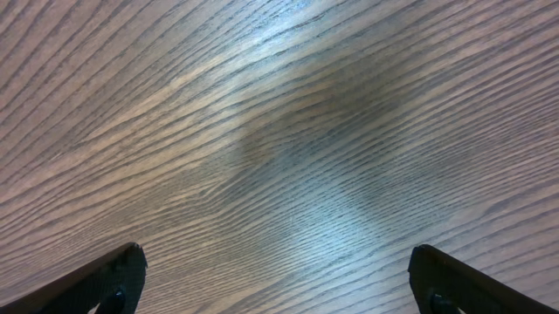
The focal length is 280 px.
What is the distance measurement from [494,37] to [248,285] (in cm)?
23.2

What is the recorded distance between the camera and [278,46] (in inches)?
6.46

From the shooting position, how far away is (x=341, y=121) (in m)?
0.174

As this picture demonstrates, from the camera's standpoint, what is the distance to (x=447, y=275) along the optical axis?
7.5cm

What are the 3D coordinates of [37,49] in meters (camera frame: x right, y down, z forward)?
(-0.156, -0.070, 0.183)

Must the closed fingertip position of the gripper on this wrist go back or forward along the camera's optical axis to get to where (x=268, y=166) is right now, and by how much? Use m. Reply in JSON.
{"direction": "forward", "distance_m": 0.096}

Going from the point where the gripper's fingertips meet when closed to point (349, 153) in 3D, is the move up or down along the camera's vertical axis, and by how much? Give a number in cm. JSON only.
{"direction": "up", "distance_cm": 3.6}

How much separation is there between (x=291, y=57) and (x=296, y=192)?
88 mm

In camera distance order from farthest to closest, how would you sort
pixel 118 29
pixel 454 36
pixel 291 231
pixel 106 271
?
pixel 291 231 → pixel 118 29 → pixel 454 36 → pixel 106 271

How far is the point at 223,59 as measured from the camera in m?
0.171

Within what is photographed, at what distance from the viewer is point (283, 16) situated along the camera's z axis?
15.8 centimetres

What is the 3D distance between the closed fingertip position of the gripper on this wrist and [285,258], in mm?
128

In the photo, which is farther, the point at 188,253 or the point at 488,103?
the point at 188,253

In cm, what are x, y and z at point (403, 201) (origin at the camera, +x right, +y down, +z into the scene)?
(8.3, 3.0, 18.7)

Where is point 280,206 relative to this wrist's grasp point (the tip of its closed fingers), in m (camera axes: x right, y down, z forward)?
(0.003, 0.001, 0.105)

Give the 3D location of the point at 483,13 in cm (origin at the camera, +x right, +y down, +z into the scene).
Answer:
(10.7, -7.4, 14.6)

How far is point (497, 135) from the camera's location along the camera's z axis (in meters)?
0.165

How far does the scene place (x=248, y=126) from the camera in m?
0.183

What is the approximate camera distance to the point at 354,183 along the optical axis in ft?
0.614

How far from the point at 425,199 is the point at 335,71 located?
0.102 metres

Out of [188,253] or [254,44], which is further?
[188,253]

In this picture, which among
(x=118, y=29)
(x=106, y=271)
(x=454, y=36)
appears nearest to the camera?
(x=106, y=271)

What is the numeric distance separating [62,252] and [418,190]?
0.952 ft

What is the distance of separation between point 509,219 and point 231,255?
7.62 inches

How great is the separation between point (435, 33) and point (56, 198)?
28.8 centimetres

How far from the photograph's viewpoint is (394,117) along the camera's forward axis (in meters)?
0.169
